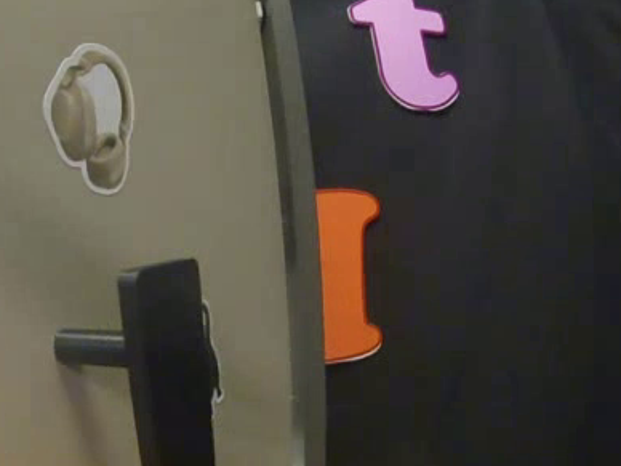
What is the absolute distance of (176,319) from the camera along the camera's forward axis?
0.098m

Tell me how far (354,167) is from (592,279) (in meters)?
0.326

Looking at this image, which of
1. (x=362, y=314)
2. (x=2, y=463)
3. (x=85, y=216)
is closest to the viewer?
(x=2, y=463)

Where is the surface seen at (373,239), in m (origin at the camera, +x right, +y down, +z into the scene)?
(0.061, 0.006, 0.486)

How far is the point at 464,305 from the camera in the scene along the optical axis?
0.513 metres

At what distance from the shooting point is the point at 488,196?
0.524m

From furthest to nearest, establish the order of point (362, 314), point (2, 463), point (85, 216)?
point (362, 314), point (85, 216), point (2, 463)

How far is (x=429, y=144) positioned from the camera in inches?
20.09

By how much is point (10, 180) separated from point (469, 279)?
490 mm

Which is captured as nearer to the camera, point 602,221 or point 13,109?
point 13,109

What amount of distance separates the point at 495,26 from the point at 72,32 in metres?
0.567

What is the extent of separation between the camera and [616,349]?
20.14 inches

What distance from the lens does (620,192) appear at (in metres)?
0.512

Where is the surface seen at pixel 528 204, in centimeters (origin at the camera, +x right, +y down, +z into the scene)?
(24.4, -4.2, 53.5)

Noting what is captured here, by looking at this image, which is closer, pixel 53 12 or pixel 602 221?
pixel 53 12

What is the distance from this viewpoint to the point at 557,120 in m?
0.548

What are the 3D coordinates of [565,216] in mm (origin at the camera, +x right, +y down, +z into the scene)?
(298, -30, 544)

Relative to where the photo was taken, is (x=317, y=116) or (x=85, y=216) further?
(x=317, y=116)

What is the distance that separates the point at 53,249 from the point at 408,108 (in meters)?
0.463

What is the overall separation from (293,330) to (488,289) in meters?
0.417

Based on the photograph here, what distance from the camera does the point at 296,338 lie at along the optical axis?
154mm

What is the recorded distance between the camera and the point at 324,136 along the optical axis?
0.480 m

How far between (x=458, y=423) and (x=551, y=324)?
165mm
